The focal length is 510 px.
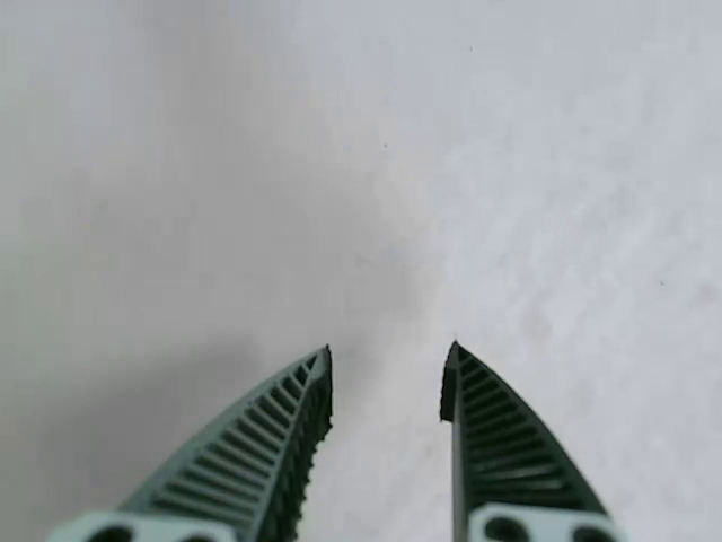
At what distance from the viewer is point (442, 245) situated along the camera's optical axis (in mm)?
144

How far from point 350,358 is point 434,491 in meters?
0.046

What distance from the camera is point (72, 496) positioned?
6.10 inches

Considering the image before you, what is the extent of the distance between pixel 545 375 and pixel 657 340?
0.032 m

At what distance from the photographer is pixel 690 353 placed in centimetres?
14.4

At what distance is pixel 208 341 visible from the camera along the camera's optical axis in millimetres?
151

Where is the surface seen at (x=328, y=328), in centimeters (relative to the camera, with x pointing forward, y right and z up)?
(14.9, -0.6, -1.9)

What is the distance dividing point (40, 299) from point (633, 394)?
0.572 ft

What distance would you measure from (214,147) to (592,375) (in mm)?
126

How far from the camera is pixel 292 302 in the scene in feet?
0.490

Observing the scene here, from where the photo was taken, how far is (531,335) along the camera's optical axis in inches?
5.68

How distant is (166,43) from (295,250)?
0.228 feet

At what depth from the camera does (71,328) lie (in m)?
0.153

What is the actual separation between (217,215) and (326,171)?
0.034 metres

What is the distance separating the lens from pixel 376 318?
0.486 feet

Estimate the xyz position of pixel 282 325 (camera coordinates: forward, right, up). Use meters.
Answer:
(0.150, -0.019, -0.018)

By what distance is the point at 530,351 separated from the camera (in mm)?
145

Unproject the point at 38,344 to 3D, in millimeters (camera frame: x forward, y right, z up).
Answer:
(154, -93, -24)
